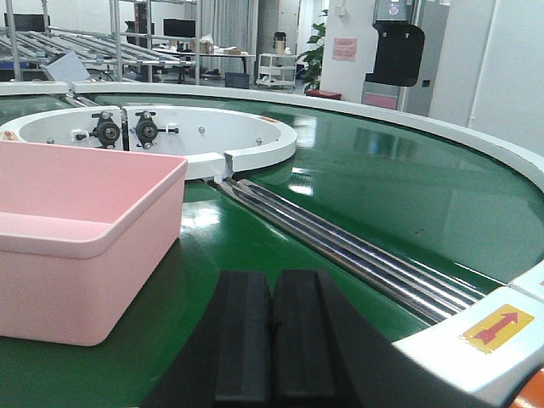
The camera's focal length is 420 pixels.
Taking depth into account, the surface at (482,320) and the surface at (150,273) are 0.308 metres apart.
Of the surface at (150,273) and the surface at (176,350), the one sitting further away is the surface at (150,273).
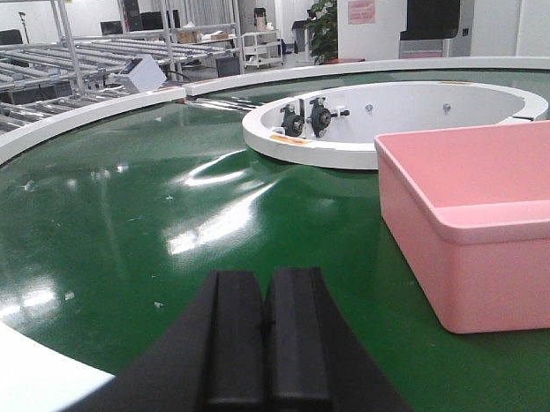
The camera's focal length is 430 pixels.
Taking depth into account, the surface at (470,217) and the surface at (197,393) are 0.493 metres apart.
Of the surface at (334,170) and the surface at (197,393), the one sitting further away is the surface at (334,170).
